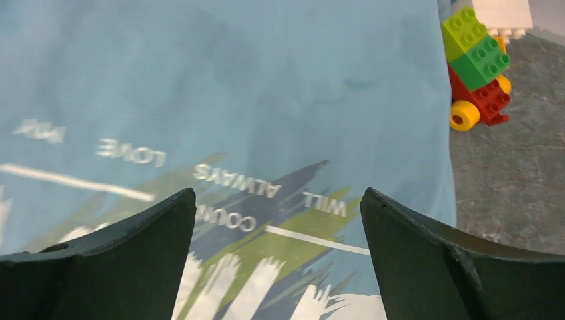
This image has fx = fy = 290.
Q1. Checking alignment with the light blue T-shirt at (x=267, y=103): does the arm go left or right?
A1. left

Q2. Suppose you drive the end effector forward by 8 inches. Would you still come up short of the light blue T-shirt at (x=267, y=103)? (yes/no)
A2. No.

